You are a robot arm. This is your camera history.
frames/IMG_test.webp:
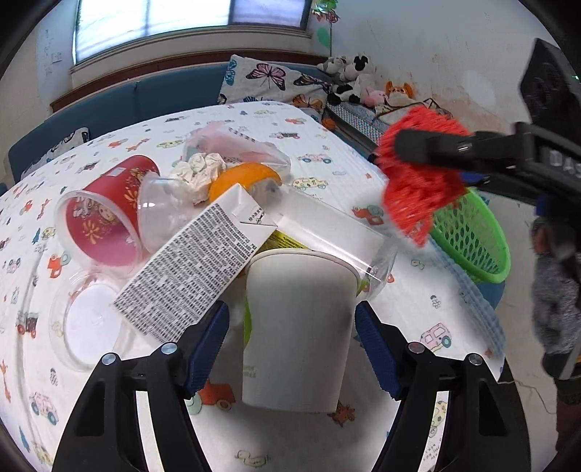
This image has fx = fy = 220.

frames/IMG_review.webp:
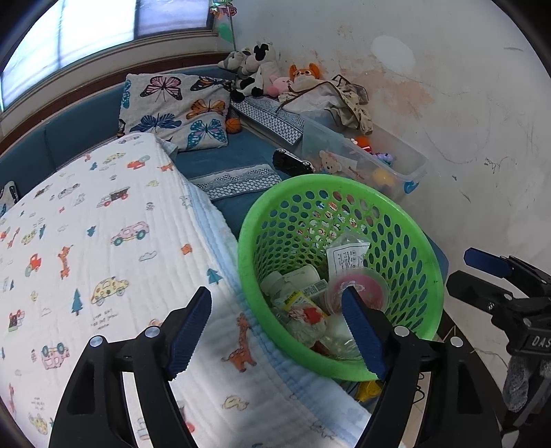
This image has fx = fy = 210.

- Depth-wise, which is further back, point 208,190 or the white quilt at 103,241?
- Point 208,190 is more distant.
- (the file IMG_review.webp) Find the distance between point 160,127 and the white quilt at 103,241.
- Around 84.8 centimeters, point to point.
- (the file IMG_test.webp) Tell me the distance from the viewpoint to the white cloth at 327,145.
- The white cloth at 327,145 sits about 34.7 centimeters away.
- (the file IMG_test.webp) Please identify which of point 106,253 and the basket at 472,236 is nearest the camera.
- Point 106,253 sits closer.
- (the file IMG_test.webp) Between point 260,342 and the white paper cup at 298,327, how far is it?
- Approximately 1.9 centimeters.
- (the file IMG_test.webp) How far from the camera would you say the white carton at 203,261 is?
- Estimated at 11.1 centimeters.
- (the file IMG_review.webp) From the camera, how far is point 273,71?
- About 86.8 centimeters.
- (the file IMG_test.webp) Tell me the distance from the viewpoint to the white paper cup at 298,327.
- It's 9.4 centimeters away.
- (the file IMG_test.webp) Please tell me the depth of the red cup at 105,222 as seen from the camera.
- Close to 17.2 centimeters.
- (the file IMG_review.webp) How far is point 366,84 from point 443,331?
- Somewhere around 123.0 centimeters.
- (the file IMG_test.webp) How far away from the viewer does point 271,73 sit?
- Roughly 88.6 centimeters from the viewpoint.
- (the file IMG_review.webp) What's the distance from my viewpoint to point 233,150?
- Around 90.4 centimeters.
